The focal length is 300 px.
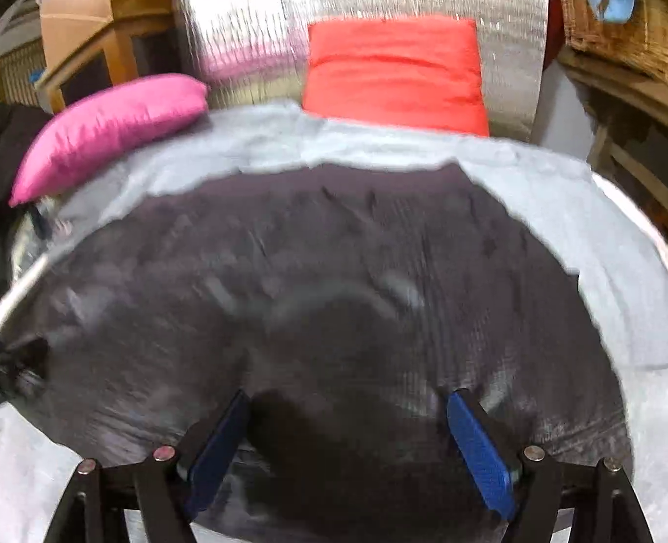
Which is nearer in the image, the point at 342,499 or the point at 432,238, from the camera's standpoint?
the point at 342,499

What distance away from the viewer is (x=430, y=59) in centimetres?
51.2

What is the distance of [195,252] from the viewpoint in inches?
8.20

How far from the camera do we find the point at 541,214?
0.282 metres

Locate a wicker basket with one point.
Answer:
[635,27]

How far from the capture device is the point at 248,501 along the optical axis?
0.092 m

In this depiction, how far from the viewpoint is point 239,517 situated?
0.087m

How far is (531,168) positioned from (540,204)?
0.125 meters

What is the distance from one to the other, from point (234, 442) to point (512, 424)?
0.113m

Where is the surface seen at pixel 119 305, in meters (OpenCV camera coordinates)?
(-0.158, 0.020, 0.181)

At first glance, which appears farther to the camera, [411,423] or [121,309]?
[121,309]

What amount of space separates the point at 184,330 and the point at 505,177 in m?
0.404

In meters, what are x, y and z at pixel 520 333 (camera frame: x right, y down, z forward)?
(0.097, 0.030, 0.133)

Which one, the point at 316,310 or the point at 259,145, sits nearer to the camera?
the point at 316,310

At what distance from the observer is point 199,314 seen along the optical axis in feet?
0.551

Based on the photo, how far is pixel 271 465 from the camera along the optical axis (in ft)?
0.338

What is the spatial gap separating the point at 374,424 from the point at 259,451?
5.0 cm

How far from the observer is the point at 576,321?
5.20 inches
